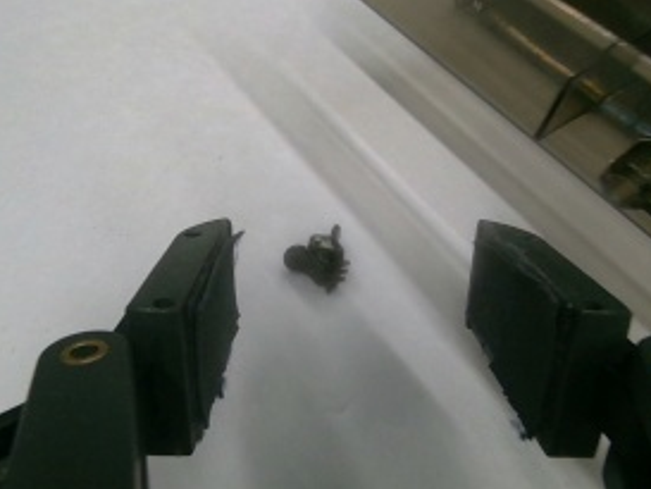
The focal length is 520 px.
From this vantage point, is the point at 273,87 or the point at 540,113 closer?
the point at 540,113

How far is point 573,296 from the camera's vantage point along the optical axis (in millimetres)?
75

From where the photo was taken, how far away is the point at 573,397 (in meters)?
0.075

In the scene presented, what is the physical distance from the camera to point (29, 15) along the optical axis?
0.576ft

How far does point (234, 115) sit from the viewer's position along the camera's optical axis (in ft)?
0.529

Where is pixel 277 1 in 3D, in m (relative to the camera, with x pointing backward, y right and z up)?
(-0.198, -0.018, 0.094)

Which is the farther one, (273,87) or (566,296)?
(273,87)

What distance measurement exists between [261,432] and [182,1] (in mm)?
159

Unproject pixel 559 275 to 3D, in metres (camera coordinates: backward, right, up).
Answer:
(-0.081, 0.036, -0.005)

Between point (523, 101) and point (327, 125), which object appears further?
point (327, 125)

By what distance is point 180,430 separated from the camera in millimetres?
71

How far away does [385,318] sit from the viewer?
5.09 inches

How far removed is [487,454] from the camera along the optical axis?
0.376 ft

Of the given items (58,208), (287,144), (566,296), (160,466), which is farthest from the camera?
(287,144)

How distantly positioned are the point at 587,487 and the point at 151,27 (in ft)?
0.616

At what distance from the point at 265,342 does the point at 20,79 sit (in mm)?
116

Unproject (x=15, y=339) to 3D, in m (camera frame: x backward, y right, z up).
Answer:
(-0.114, -0.070, -0.021)

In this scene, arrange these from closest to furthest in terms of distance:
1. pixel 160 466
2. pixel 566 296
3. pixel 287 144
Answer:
pixel 566 296
pixel 160 466
pixel 287 144

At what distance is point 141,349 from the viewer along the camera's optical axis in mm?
69

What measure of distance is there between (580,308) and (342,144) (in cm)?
10.2

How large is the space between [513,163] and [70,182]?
13.2 centimetres

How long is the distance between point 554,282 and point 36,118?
0.480 ft

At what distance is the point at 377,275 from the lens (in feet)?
0.446
